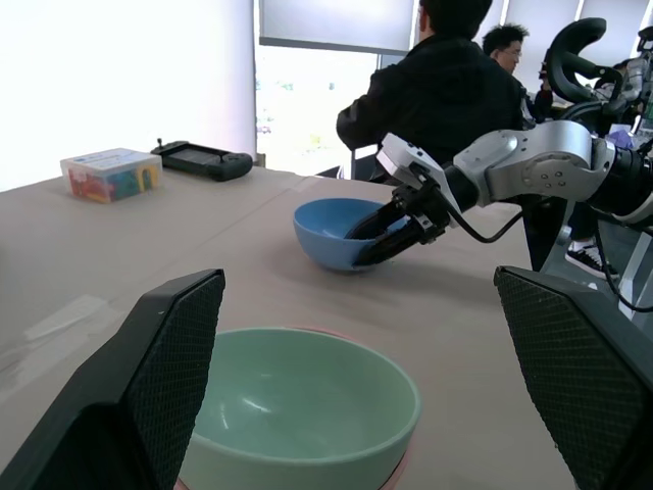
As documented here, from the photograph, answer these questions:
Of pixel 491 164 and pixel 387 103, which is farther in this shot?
pixel 387 103

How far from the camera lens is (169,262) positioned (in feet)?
1.505

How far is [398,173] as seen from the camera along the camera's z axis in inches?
14.83

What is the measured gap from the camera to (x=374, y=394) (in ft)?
0.775

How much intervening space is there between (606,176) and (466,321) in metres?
0.178

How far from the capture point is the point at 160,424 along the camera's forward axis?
0.214ft

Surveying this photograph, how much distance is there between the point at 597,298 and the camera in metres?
0.071

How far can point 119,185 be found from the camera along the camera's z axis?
64.0cm

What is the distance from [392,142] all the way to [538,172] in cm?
13.5

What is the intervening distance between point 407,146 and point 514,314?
30.7 centimetres

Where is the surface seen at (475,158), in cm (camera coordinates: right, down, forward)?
(14.6, -8.8, 39.5)

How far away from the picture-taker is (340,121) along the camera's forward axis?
1025mm

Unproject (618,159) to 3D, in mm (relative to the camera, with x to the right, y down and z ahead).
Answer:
(259, -79, 354)

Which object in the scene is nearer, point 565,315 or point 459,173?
point 565,315

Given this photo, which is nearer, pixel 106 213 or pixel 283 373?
pixel 283 373

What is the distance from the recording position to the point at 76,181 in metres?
0.646

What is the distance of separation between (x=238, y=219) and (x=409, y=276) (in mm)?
268

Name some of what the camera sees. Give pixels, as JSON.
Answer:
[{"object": "large window", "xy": [305, 113]}, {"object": "grey roller blind", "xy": [337, 23]}]
